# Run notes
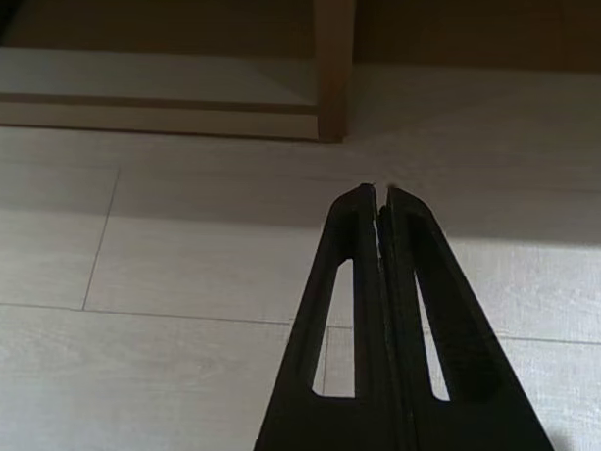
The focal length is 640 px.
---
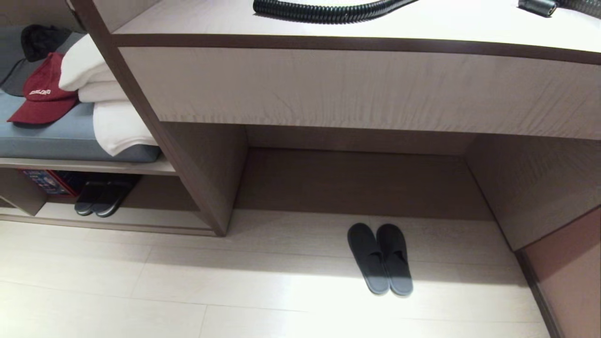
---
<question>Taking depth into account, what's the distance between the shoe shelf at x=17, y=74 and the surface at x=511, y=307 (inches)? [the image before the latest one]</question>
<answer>That's roughly 26.6 in.</answer>
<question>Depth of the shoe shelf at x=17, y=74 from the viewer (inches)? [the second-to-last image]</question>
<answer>It's 32.4 in away.</answer>
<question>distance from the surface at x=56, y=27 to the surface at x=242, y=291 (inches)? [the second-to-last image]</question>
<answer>Somewhere around 17.3 in.</answer>
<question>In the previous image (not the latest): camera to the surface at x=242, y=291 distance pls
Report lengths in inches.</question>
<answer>Maybe 29.7 in.</answer>
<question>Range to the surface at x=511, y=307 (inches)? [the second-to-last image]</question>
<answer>Depth: 28.5 in.</answer>
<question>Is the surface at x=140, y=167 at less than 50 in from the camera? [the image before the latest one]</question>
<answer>yes</answer>
